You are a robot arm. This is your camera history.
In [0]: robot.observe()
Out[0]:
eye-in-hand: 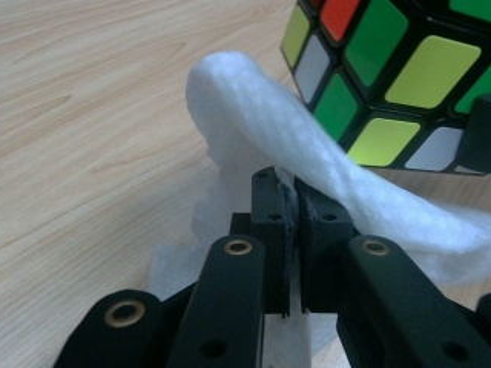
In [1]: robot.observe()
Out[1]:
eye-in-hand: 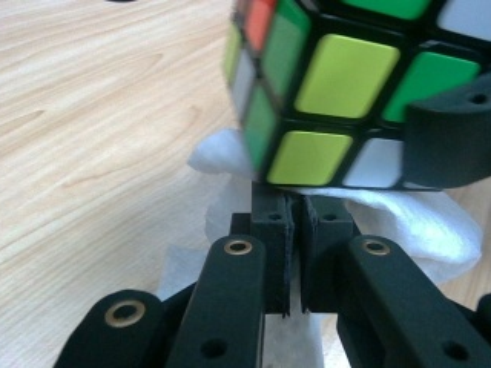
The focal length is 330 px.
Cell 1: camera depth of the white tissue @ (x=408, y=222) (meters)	0.110
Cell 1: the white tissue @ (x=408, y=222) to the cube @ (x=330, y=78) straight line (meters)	0.080
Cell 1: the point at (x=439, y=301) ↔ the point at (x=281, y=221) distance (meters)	0.042
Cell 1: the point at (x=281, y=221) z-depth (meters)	0.091
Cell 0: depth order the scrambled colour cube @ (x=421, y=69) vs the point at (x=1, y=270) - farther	point at (x=1, y=270)
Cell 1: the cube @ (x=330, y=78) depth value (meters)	0.048
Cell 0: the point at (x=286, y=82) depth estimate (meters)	0.254
